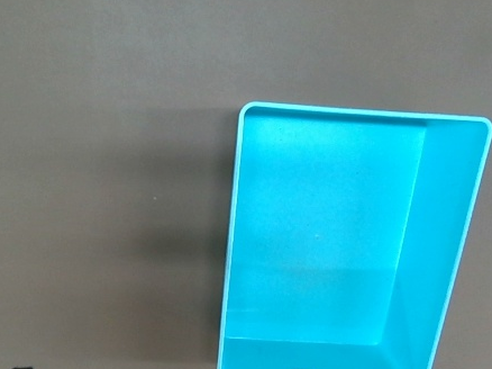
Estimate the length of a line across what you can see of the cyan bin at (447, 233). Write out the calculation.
Physical span ≈ 25.4 cm
Opposite edges: (228, 244), (458, 264)
Span in pixels = sqrt((458 - 228)^2 + (264 - 244)^2) = 231 px
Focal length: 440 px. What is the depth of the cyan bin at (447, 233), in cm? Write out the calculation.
Depth = focal length * physical span / span in pixels = 440 * 25.4 / 231 = 48.4 cm
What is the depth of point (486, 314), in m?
0.57
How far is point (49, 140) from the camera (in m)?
0.51
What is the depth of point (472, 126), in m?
0.43
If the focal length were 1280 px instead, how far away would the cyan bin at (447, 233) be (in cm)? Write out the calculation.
Depth = focal length * physical span / span in pixels = 1280 * 25.4 / 231 = 140.7 cm
